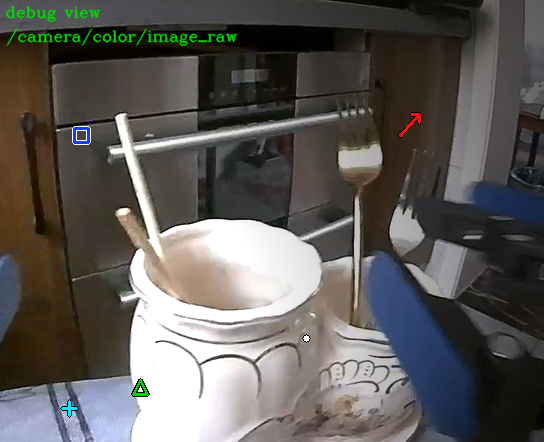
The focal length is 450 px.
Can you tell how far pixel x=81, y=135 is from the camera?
0.493 m

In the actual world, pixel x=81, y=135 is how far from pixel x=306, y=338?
0.412 m

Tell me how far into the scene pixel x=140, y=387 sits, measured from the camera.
0.196 m

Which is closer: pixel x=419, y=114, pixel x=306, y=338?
pixel x=306, y=338

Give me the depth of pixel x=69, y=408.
0.272 m

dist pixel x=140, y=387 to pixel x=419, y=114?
0.955 m

